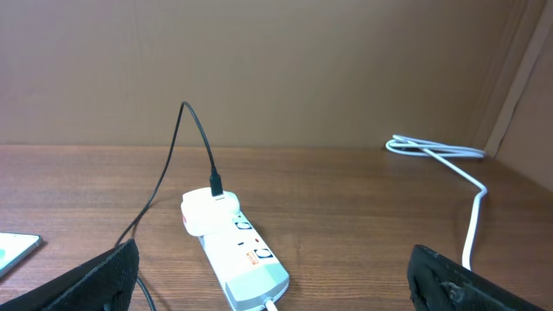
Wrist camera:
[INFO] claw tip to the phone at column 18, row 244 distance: 40.1 centimeters
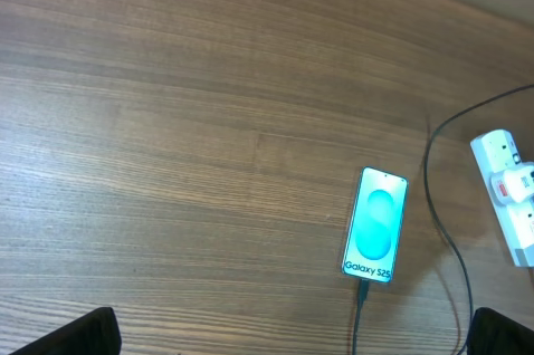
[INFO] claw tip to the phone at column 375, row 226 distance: 40.1 centimeters
